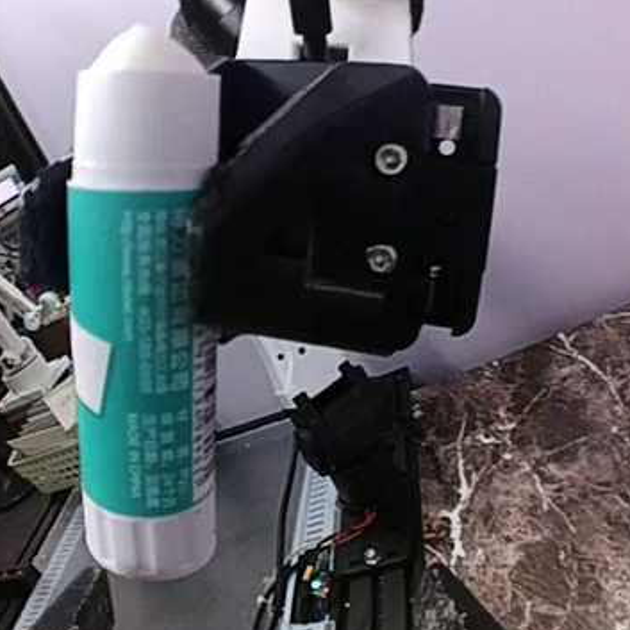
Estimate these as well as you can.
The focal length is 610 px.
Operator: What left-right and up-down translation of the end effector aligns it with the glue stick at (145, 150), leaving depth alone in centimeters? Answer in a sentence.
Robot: That's 1.5 centimeters to the left and 7.0 centimeters up.
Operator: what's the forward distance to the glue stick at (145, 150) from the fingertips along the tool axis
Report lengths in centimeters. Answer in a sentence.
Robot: That'd be 1.4 centimeters.
